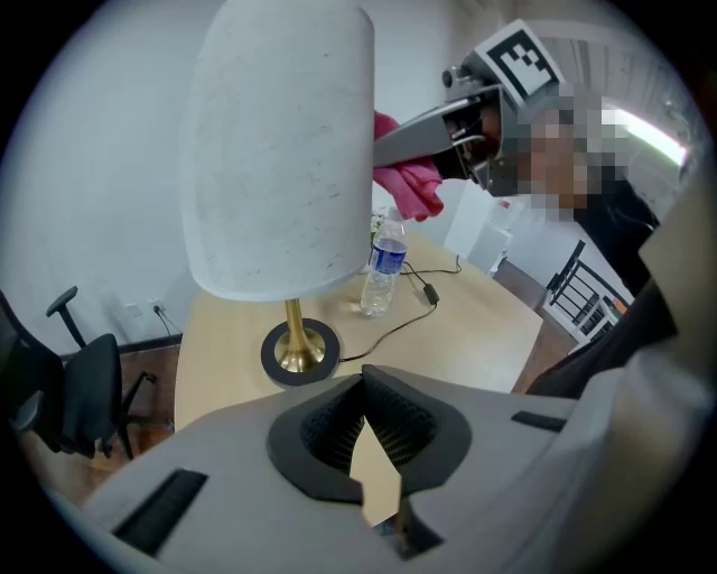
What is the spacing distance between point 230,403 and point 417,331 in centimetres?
37.3

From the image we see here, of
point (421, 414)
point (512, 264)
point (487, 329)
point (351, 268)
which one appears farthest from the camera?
point (512, 264)

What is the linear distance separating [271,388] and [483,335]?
0.477 m

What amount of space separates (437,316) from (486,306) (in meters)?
0.221

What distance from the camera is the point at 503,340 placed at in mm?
359

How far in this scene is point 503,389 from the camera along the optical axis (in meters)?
0.250

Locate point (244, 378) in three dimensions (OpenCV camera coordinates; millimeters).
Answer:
(-185, 150, 220)

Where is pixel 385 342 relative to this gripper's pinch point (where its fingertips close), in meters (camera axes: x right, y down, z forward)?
(0.044, 0.061, 0.214)

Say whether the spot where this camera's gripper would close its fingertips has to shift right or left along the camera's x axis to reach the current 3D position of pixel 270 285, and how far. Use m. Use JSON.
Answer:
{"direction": "left", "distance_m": 0.055}

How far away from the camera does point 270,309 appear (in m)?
0.342

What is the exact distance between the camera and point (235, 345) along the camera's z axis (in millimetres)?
260

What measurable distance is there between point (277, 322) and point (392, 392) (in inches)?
12.12

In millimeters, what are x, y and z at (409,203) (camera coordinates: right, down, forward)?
(42, -69, 132)

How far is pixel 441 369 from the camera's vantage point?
0.941 ft

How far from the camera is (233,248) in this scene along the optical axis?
0.069m

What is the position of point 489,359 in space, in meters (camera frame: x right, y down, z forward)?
(0.294, 0.169, 0.310)

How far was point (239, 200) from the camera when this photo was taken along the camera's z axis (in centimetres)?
6.0

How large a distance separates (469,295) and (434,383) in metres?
0.534

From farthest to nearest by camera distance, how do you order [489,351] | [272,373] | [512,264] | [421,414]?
[512,264] > [489,351] > [272,373] > [421,414]

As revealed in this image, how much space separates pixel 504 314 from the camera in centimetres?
44.6

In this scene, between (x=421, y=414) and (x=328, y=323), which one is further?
(x=328, y=323)

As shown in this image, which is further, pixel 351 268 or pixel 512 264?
pixel 512 264

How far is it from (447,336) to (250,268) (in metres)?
0.399

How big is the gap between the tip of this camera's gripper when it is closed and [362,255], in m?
0.075

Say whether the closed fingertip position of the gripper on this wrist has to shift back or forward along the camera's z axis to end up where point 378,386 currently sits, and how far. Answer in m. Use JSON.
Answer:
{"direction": "back", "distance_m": 0.024}

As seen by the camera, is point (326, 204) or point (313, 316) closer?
point (326, 204)

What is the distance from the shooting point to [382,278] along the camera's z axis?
1.021 feet
